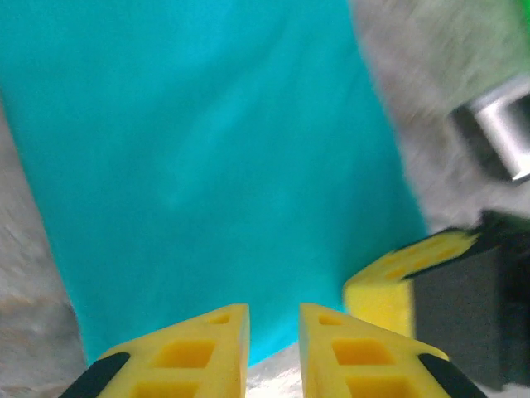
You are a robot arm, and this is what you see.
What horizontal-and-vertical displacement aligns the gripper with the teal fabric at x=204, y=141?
left 3.5 cm, up 2.7 cm
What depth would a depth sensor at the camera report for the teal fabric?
~16.4 cm
